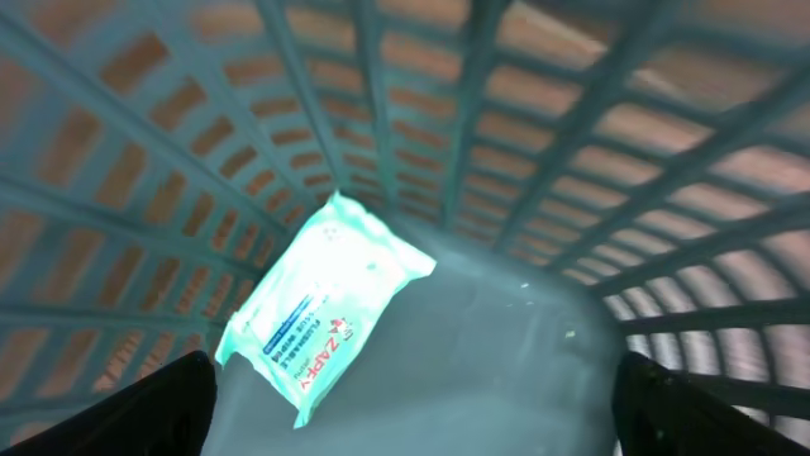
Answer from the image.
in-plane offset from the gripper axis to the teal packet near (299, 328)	2.4 inches to the left, then 3.3 inches down.
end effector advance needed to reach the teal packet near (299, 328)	4.6 inches.
